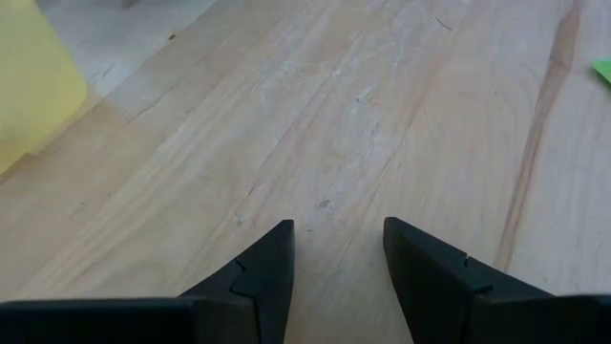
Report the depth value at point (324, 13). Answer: The depth of point (324, 13) is 18.2 centimetres.
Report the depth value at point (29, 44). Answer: The depth of point (29, 44) is 12.3 centimetres.
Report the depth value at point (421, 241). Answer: The depth of point (421, 241) is 8.4 centimetres.
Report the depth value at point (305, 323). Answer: The depth of point (305, 323) is 9.9 centimetres.
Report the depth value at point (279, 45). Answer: The depth of point (279, 45) is 16.9 centimetres.
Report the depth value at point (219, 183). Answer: The depth of point (219, 183) is 12.5 centimetres.
